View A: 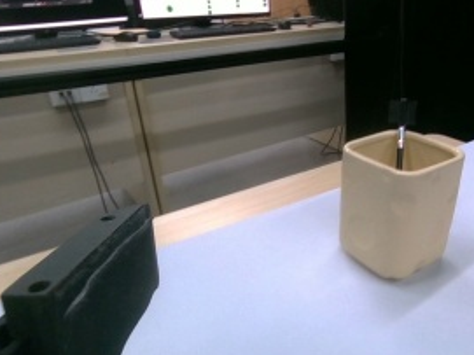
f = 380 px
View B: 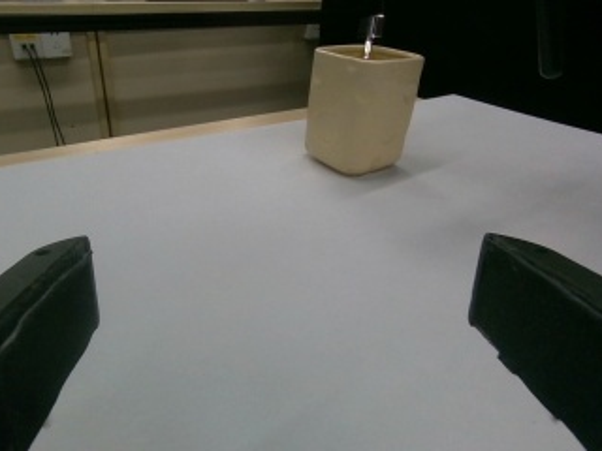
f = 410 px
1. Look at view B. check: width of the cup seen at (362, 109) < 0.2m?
yes
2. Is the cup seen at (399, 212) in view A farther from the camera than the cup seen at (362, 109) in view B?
no
